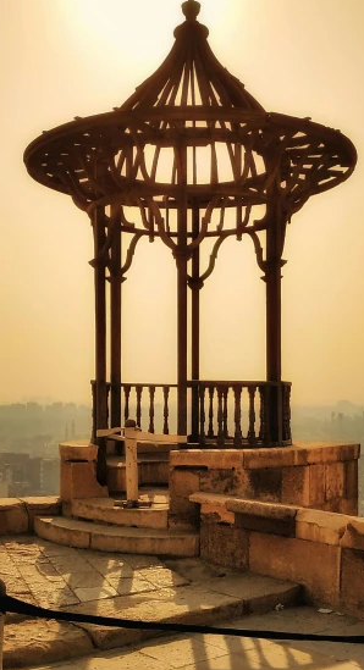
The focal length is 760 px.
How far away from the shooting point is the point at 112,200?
34.7 feet

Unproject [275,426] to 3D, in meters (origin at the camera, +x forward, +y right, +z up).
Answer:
(10.52, 1.30, -1.28)

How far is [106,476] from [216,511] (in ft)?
8.75

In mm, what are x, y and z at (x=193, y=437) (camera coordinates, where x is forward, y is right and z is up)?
(10100, 156, -1372)

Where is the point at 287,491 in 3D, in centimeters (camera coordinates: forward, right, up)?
(948, 133, -197)

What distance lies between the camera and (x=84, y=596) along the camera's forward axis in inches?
249

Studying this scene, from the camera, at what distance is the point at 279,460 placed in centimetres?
925

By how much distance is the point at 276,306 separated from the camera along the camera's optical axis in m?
11.3

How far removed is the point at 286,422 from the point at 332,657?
5.85m

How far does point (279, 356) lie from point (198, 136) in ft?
11.0

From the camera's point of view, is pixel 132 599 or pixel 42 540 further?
pixel 42 540

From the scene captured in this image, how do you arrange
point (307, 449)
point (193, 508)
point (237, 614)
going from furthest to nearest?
point (307, 449), point (193, 508), point (237, 614)

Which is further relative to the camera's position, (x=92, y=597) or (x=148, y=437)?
(x=148, y=437)

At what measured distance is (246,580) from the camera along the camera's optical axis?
684 cm

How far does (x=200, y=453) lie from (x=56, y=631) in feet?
10.7

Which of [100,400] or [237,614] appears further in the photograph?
[100,400]

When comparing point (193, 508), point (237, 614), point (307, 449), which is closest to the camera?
point (237, 614)

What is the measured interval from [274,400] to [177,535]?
10.5 ft

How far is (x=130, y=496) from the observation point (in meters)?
8.77

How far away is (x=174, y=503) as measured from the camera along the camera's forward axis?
8.24 meters

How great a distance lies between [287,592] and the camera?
6.33 m

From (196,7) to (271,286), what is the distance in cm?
412

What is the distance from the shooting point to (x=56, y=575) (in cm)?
706
